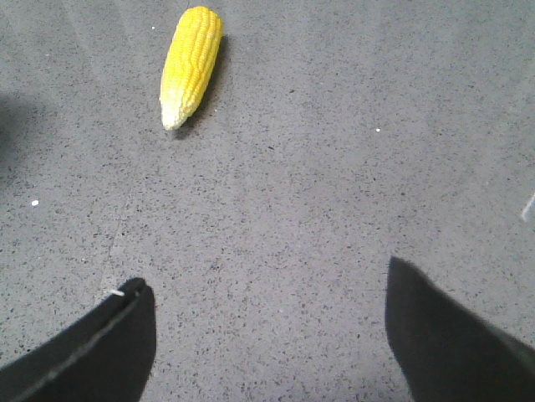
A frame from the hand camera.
claw tip to the corn distance: 0.350 meters
